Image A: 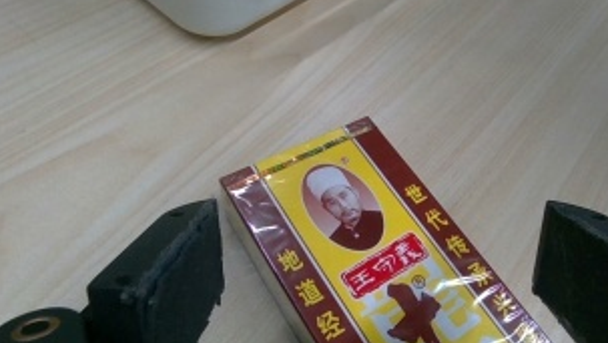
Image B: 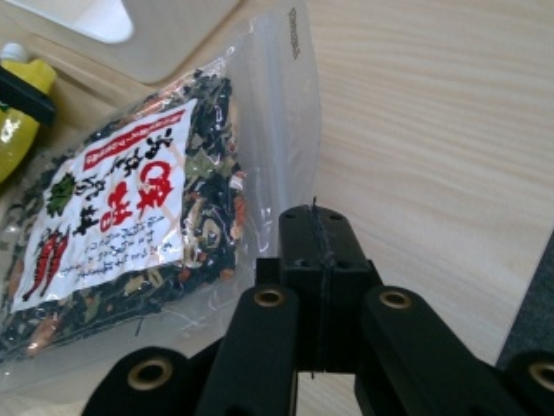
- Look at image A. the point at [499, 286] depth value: 12.6 cm.
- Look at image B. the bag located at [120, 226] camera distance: 19.2 cm.
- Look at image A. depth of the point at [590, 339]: 7.6 cm.
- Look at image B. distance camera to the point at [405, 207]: 21.0 cm.
